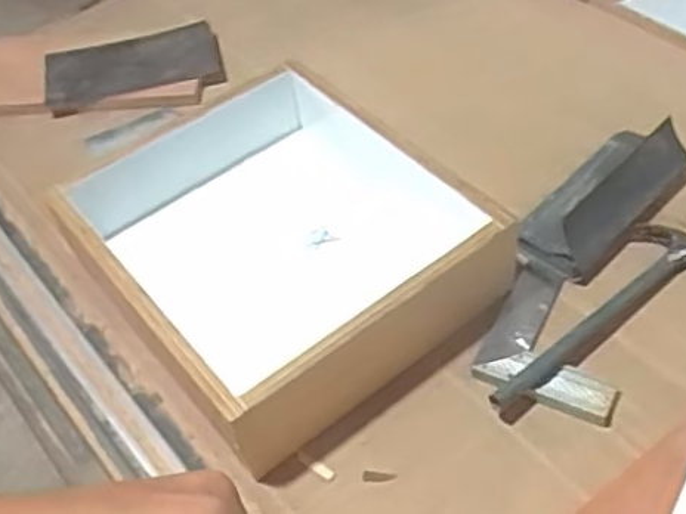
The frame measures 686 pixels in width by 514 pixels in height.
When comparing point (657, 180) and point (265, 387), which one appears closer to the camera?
point (265, 387)

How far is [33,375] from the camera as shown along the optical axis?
107.1 cm

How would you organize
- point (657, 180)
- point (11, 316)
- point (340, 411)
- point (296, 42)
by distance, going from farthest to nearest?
point (296, 42) > point (11, 316) > point (657, 180) > point (340, 411)

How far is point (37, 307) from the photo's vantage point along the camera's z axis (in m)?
1.055

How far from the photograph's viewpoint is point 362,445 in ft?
2.711

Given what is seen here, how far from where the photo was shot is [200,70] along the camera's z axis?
1214 mm

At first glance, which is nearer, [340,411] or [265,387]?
[265,387]

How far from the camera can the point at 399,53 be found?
48.44 inches

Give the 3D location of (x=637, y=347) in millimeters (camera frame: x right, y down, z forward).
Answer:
(304, 94, 871)

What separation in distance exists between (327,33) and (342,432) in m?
0.678

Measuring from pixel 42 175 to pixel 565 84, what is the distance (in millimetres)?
726

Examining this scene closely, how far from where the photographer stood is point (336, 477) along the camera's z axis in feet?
2.647

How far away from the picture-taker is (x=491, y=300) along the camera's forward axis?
0.913 m

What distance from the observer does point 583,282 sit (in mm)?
923

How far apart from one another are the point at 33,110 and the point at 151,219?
329mm

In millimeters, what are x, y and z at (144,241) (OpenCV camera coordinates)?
(-242, -19, 1048)

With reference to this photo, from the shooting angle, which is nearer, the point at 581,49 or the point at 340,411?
the point at 340,411

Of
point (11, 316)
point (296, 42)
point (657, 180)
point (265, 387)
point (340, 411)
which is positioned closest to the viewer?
point (265, 387)

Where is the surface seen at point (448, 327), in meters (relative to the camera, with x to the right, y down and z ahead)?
(0.109, 0.073, 0.880)

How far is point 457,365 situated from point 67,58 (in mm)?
776

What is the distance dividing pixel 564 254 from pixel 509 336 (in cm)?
11.4

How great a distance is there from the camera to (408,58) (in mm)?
1212
